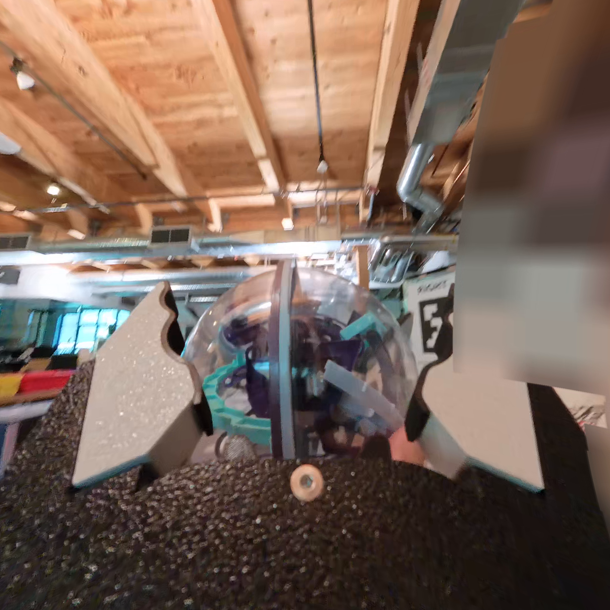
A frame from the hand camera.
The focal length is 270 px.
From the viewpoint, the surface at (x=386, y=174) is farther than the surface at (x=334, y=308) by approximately 3.50 metres.
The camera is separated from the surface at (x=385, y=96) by 2.16 metres.
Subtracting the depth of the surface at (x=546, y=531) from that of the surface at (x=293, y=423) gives 0.06 metres.
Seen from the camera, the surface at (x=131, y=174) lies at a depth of 3.73 metres.
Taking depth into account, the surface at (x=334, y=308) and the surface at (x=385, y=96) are 2.75 metres apart.
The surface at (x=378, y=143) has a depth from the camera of 2.65 metres.
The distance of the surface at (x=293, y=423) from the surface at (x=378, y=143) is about 3.15 metres.
